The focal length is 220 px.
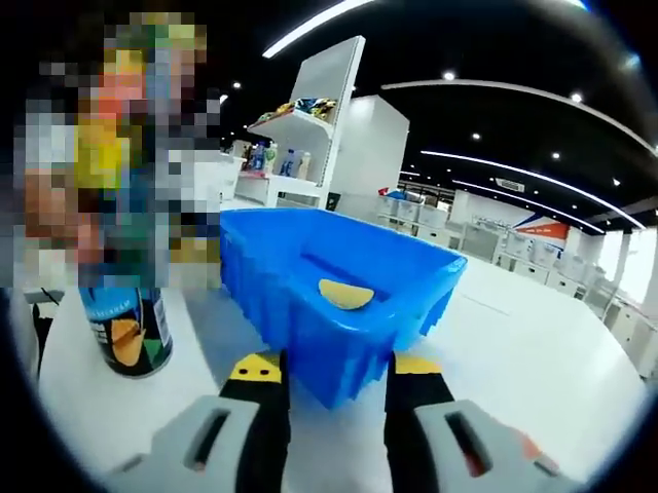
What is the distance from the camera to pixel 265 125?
120.8 centimetres

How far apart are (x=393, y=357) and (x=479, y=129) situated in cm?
442.3

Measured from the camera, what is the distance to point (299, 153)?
129.3 cm

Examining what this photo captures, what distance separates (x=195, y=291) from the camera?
19.7cm

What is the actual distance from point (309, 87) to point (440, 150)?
415.2 cm

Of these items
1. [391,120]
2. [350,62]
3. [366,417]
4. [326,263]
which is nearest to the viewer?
[366,417]

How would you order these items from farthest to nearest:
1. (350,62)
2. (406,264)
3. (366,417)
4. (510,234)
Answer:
(510,234) > (350,62) > (406,264) > (366,417)

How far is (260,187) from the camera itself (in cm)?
106.7

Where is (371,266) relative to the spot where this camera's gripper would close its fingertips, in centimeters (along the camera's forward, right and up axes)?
(12.7, 2.6, 3.3)

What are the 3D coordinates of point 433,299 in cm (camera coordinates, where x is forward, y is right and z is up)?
(11.7, 5.5, -3.1)

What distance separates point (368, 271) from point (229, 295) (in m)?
0.162

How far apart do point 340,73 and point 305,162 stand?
692 millimetres

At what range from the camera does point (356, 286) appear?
10.31 inches

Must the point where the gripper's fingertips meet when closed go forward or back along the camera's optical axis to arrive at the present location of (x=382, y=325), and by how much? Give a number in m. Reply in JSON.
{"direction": "back", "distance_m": 0.051}

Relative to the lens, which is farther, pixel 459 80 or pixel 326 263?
pixel 459 80

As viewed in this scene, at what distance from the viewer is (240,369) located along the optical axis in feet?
0.241

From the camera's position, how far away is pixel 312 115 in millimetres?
1080

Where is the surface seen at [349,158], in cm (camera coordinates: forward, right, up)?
(283.4, 12.7, 123.7)

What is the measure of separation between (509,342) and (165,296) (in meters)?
0.420

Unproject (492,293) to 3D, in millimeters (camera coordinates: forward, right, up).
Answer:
(402, 352, -105)

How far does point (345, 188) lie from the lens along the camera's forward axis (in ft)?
9.488

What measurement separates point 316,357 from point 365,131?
10.080ft

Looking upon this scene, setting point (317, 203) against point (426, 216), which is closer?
point (317, 203)

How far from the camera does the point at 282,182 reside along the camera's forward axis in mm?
1042

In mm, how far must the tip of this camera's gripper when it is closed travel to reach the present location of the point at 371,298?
97

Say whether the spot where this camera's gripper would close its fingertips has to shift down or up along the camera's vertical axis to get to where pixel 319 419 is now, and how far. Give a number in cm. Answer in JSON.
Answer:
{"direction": "down", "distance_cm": 4.8}

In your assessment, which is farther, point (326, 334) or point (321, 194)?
point (321, 194)
